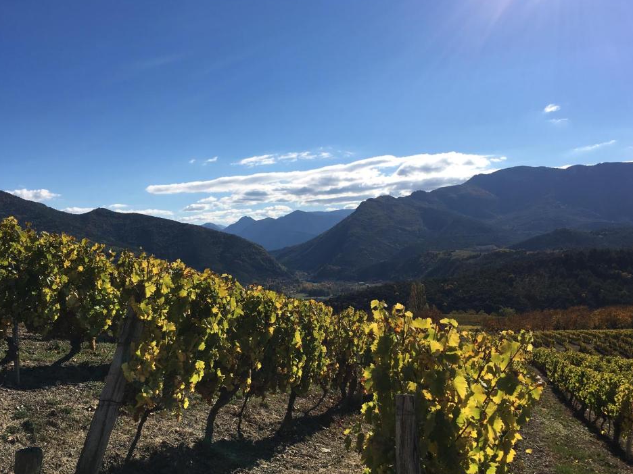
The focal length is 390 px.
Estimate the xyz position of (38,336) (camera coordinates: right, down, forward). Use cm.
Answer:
(-1084, 391, 1489)

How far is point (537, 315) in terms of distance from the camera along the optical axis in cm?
7424

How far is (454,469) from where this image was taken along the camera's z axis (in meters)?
3.83

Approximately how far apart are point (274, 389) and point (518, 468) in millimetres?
7304

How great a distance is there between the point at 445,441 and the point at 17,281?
1015 cm

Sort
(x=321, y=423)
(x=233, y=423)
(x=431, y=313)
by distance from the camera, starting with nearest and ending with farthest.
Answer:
(x=233, y=423) < (x=321, y=423) < (x=431, y=313)

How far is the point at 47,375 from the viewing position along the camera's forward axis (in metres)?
10.2

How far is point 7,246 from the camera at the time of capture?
939 cm

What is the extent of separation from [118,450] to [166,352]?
2670 mm

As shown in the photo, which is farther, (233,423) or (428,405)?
(233,423)

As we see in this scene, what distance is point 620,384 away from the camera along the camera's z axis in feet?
51.0

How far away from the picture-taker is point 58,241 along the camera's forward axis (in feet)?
36.3

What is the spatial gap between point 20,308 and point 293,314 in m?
6.74

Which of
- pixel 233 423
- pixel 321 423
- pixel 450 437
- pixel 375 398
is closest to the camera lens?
pixel 450 437

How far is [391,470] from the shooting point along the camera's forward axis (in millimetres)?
4089

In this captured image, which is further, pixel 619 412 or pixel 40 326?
pixel 619 412

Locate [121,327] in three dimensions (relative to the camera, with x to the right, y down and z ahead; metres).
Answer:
(-2.70, 1.27, 5.31)

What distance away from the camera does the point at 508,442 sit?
444 centimetres

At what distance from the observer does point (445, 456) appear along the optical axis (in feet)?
12.7

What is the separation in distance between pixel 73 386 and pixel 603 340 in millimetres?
58514

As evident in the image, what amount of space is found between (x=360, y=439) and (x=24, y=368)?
10.2m

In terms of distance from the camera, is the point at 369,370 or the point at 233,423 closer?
the point at 369,370

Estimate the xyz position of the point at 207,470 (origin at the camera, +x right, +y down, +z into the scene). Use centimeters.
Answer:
(-212, 452, 742)
